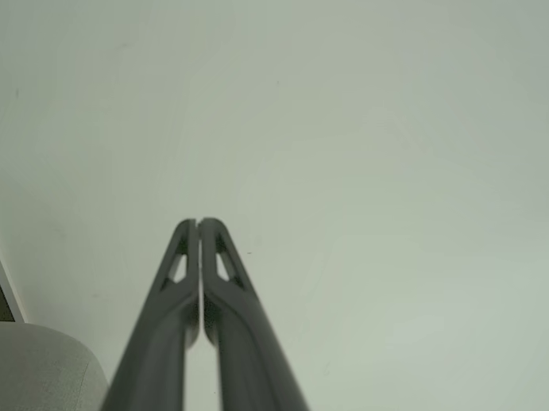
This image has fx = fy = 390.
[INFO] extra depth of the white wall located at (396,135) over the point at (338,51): 3.8 inches
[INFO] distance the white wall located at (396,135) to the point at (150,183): 17.1 inches
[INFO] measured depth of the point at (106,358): 38.4 inches
